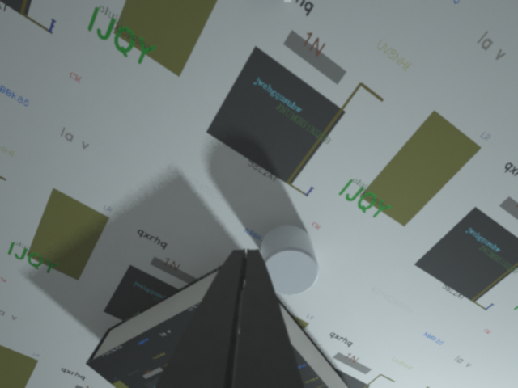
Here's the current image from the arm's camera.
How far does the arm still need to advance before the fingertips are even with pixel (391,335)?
5.9 cm from the fingertips.

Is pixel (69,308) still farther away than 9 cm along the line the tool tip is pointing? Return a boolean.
false

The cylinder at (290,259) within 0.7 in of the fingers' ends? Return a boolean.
false

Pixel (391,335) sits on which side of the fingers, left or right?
The answer is right.

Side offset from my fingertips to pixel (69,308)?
15.0 cm left to line up with pixel (69,308).

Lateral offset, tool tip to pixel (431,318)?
Roughly 14.3 cm right.

